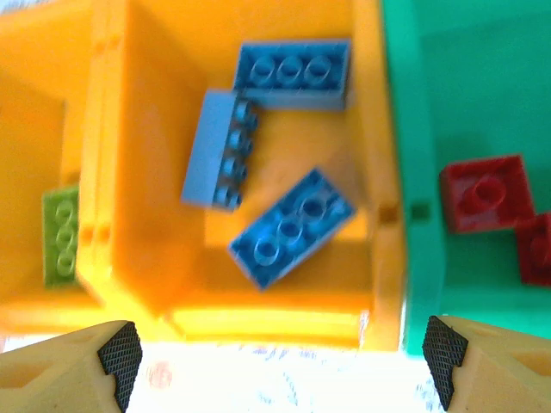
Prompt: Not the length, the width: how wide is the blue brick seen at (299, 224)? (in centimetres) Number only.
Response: 3

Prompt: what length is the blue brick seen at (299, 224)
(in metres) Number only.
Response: 0.06

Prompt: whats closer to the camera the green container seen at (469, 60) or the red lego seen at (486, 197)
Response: red lego

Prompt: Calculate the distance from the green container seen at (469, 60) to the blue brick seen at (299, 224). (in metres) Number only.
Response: 0.13

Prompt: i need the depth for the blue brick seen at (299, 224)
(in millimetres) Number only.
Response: 172

